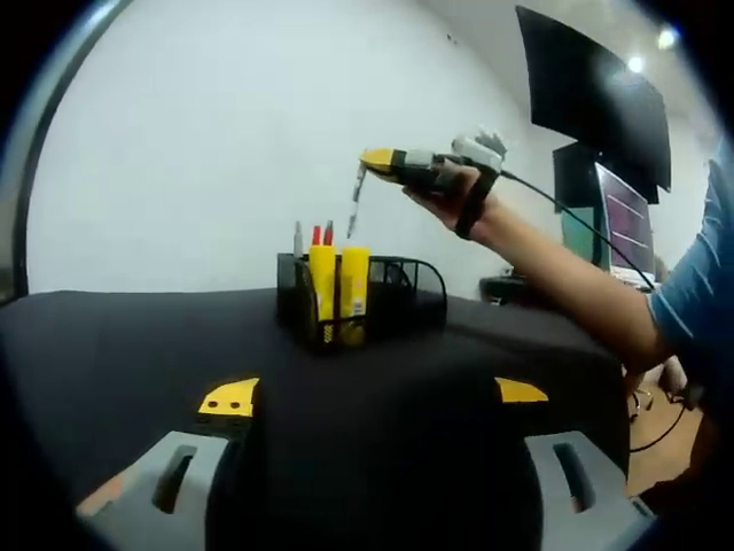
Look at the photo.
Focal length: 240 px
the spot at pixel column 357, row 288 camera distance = 264 millimetres
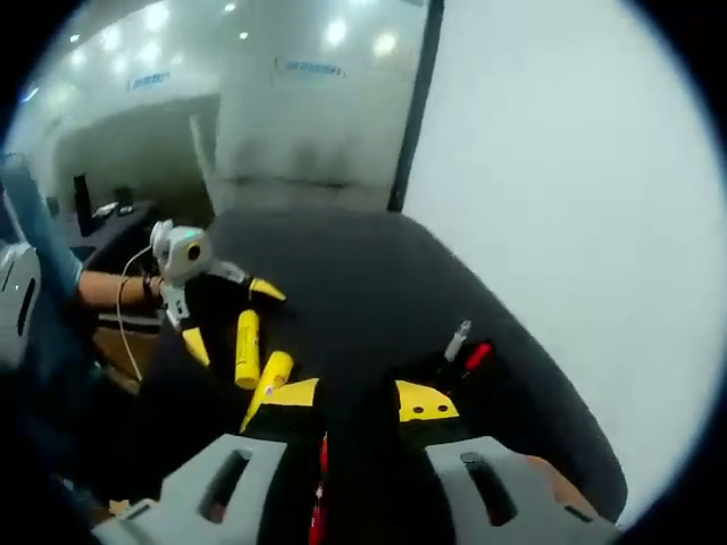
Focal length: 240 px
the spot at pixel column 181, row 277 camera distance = 254 millimetres
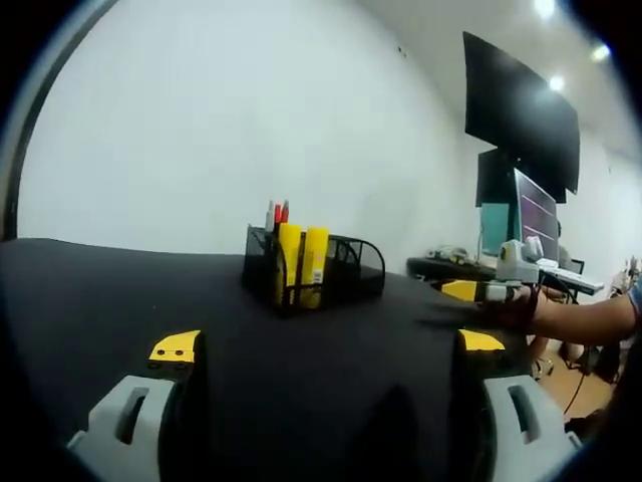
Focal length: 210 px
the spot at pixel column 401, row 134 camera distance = 1028 millimetres
